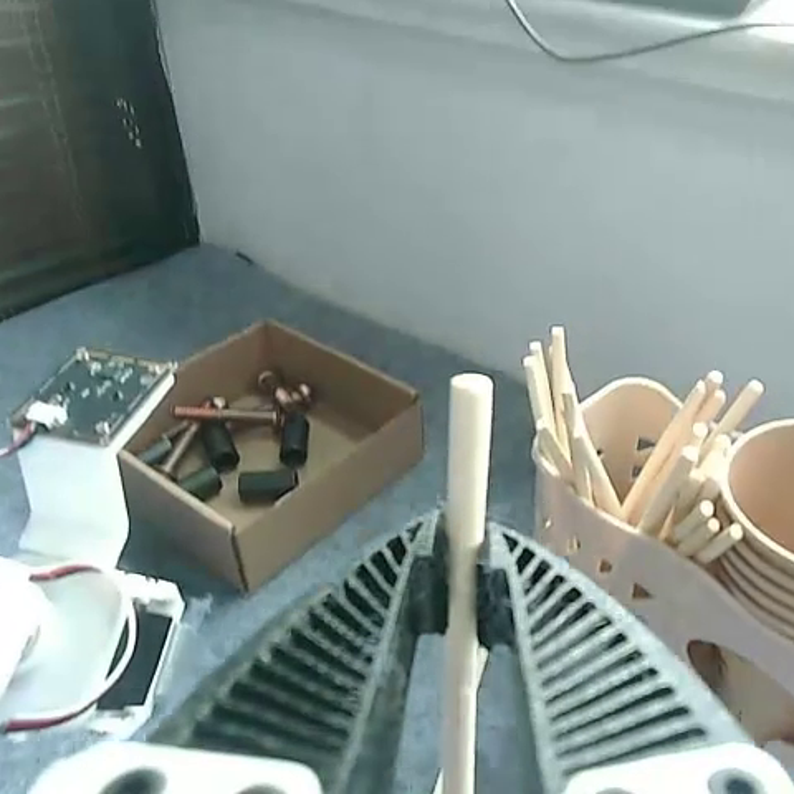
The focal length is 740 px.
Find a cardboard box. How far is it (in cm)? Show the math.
Position in the image: (366, 417)
Edges: (198, 562), (340, 352)
Span in the image = √((340 − 198)² + (562 − 352)²) = 254 px
Actual span ≈ 16.9 cm
Distance from the camera = focal length × actual span / span in the image = 740 × 16.9 / 254 = 49.2 cm
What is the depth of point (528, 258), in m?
0.542
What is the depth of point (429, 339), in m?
0.646
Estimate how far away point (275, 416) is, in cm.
51.8
